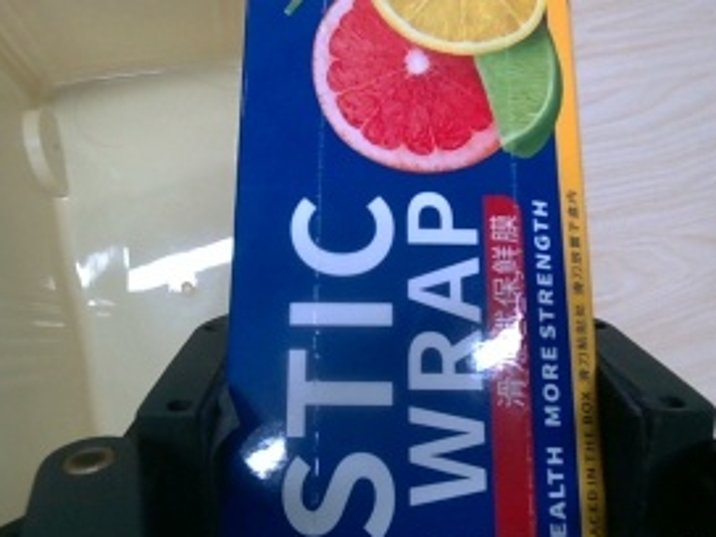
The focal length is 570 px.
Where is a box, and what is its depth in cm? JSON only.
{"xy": [417, 498], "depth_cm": 7.8}
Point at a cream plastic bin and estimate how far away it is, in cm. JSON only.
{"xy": [14, 125], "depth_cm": 31.0}
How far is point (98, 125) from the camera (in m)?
0.35
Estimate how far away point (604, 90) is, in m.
0.41
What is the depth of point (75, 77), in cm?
35.1
